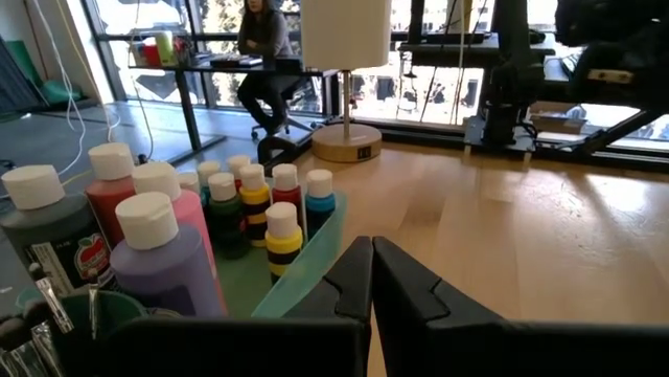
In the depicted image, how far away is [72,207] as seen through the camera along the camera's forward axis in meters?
0.24

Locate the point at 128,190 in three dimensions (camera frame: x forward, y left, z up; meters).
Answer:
(0.261, 0.163, 0.001)

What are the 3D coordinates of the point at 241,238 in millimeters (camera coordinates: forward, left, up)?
(390, 110, -53)

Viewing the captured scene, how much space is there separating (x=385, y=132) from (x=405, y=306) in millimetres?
691

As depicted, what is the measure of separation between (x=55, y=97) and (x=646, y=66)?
514.0 centimetres

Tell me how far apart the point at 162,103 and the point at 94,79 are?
790 millimetres

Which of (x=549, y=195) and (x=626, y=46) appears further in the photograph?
(x=549, y=195)

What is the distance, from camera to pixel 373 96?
3143mm

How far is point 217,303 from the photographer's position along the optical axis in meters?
0.23

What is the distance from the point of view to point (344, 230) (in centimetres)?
44.5

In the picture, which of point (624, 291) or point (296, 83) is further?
point (296, 83)

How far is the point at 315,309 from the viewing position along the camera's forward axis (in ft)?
0.20

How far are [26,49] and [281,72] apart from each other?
3.62m

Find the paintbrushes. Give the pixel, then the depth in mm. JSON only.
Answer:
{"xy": [54, 306], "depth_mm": 174}

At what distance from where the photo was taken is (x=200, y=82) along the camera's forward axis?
151.99 inches

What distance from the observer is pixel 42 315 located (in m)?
0.17

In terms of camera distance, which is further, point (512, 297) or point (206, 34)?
point (206, 34)

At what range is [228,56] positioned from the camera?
2.38 m
